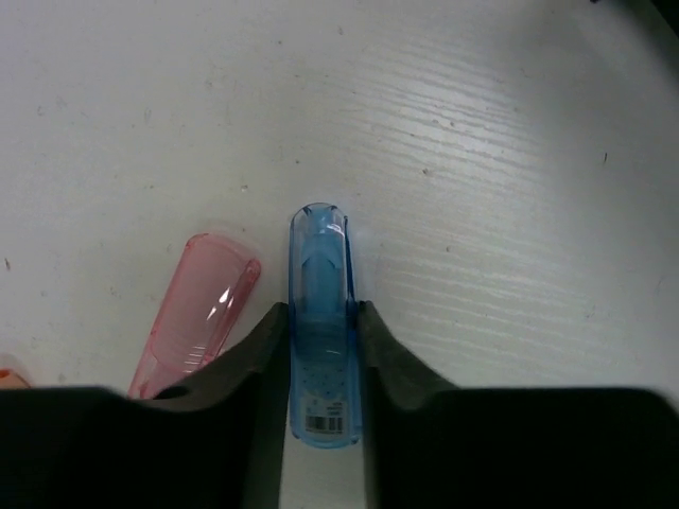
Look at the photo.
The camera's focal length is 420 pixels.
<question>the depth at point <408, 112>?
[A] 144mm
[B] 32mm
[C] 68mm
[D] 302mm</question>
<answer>[A]</answer>
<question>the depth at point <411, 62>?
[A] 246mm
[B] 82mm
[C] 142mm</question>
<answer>[C]</answer>
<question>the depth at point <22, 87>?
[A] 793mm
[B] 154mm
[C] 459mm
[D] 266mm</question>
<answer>[B]</answer>
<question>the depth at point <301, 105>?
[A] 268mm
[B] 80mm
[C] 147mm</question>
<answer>[C]</answer>
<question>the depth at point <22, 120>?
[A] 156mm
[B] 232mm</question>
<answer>[A]</answer>
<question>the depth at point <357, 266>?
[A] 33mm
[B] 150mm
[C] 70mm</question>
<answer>[B]</answer>
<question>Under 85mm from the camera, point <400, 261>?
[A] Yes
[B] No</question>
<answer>[B]</answer>
